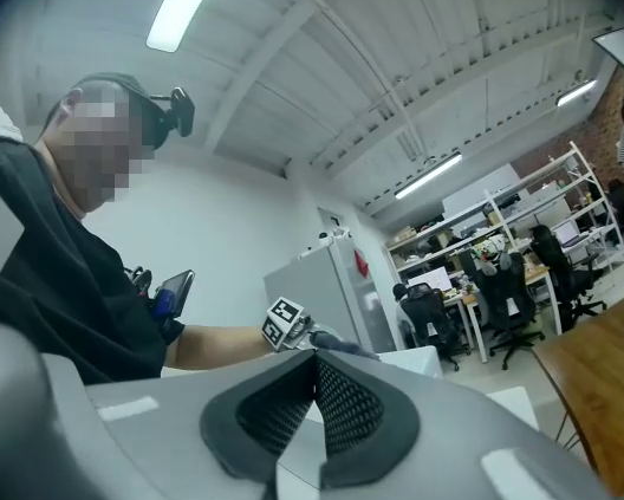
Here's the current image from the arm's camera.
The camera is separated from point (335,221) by 6.1 feet.
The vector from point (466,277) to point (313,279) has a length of 7.1 feet.
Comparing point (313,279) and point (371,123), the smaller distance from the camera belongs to point (313,279).
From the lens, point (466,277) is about 5.9 feet away.
